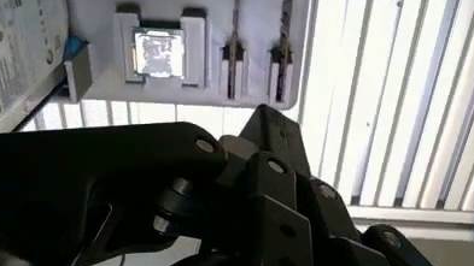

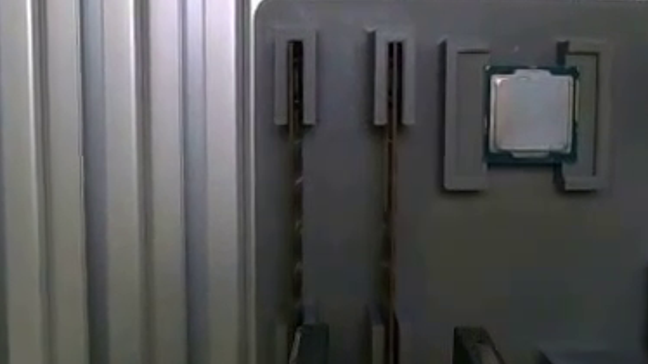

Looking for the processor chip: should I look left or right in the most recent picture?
Right
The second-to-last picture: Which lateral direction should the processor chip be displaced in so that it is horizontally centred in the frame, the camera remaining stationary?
Right
